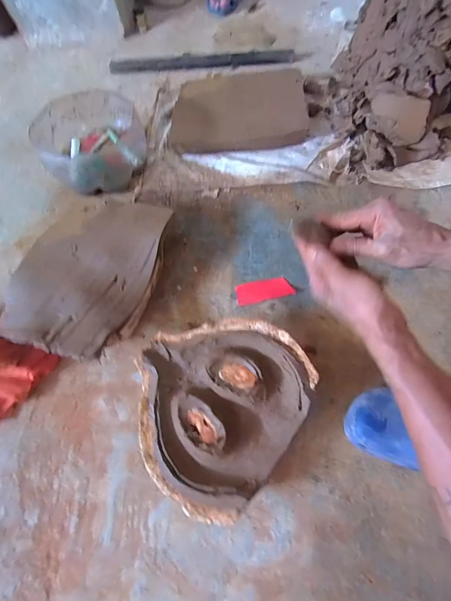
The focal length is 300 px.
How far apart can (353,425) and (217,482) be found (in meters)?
0.209

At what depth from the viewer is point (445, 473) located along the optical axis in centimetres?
25.2

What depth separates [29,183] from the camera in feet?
2.560

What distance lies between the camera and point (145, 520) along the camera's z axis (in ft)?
1.459

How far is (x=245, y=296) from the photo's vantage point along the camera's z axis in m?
0.587

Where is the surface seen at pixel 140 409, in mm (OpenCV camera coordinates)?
(-131, 168, 466)

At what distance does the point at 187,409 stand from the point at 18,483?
0.963 feet

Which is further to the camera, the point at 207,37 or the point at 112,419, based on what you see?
the point at 207,37

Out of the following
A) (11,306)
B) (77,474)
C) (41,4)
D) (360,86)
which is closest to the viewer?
(77,474)

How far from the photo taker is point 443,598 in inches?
15.27

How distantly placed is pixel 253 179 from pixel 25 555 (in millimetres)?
792

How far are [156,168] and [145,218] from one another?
0.186 meters

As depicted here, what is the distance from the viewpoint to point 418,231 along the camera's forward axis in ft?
1.091

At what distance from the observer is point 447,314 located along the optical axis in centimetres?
54.5

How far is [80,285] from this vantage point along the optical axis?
1.805 ft

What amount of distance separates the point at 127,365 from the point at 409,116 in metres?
0.750

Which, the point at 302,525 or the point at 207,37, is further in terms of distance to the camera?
the point at 207,37

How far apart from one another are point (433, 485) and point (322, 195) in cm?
58.2

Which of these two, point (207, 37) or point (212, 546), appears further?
point (207, 37)

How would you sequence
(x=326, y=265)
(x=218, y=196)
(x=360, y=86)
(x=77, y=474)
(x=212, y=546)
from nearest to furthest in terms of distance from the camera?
1. (x=326, y=265)
2. (x=212, y=546)
3. (x=77, y=474)
4. (x=218, y=196)
5. (x=360, y=86)

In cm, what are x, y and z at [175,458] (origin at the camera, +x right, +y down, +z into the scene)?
(-7.2, 22.8, 43.7)

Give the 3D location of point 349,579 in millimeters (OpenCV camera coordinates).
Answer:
(165, 372, 405)

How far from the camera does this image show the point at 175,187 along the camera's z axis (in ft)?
2.345
